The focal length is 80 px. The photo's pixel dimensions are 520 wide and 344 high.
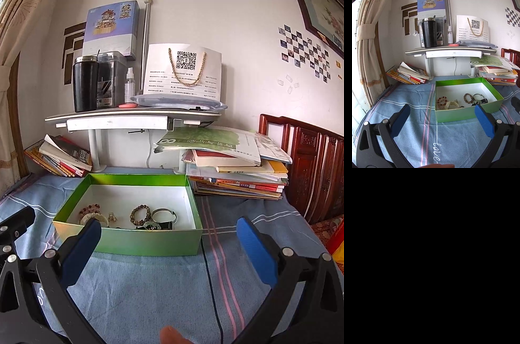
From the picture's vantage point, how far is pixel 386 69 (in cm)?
52.4

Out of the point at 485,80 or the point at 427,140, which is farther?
the point at 485,80

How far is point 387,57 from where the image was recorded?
0.521m

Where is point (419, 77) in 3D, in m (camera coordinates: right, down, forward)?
(-0.110, -0.045, 0.520)

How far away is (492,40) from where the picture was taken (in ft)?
1.551

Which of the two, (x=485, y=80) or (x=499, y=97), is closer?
(x=499, y=97)

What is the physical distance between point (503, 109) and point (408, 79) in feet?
1.950

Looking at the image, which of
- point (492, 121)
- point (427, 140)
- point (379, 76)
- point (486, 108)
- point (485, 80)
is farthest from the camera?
point (379, 76)

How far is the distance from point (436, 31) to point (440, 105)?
0.391 m

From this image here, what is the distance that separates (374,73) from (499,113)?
689mm

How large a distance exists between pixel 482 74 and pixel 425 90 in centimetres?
35.3

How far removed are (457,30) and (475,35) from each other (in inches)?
4.68

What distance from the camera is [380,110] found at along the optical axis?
339 mm

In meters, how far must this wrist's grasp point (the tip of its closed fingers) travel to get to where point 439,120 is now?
0.170

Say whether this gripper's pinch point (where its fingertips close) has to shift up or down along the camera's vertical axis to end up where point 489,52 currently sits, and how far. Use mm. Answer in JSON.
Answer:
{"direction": "up", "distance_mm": 185}

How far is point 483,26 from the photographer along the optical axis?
34.3 centimetres

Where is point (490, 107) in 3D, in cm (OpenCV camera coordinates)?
(20.5, 9.3, 24.1)

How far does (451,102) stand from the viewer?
12.88 inches

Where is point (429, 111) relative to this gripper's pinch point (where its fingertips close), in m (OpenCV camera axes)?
(-0.039, 0.088, 0.200)

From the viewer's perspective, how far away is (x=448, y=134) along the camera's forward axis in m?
0.229

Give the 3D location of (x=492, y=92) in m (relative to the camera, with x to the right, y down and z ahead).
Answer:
(0.270, 0.044, 0.308)

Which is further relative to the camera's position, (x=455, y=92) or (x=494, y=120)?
(x=455, y=92)

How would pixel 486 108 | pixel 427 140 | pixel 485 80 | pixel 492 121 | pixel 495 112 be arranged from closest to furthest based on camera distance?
pixel 492 121 < pixel 427 140 < pixel 486 108 < pixel 495 112 < pixel 485 80

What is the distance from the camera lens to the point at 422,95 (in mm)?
438

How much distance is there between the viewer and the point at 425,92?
458mm

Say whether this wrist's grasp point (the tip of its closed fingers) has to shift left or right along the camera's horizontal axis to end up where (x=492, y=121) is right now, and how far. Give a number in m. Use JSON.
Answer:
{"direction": "right", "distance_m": 0.049}

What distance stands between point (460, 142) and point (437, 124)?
111mm
